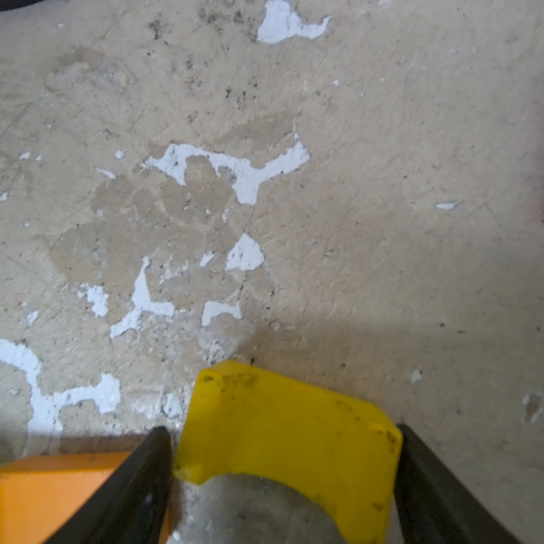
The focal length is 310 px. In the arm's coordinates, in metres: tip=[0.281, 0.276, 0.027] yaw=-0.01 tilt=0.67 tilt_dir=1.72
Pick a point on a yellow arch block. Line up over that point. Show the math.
Yellow arch block: pixel (287, 432)
Spot straight below the gripper: (275, 445)
Gap right in the image ≈ 0.004 m
Gap up in the image ≈ 0.006 m
Image right, in the arm's axes = (cos(yaw), sin(yaw)) = (cos(-0.01), sin(-0.01)) = (1.000, -0.010)
Image up, in the arm's axes = (-sin(yaw), cos(yaw)) = (0.010, 1.000)
Move = gap right * image right + gap up * image up = 0.004 * (1.000, -0.010) + 0.006 * (0.010, 1.000) = (0.004, 0.006) m
Target = tip + move = (0.281, 0.276) + (0.004, 0.006) = (0.285, 0.282) m
Distance to move = sqrt(0.004^2 + 0.006^2) = 0.007 m
Lined up to begin with (within 0.02 m)? 0.007 < 0.02, so yes
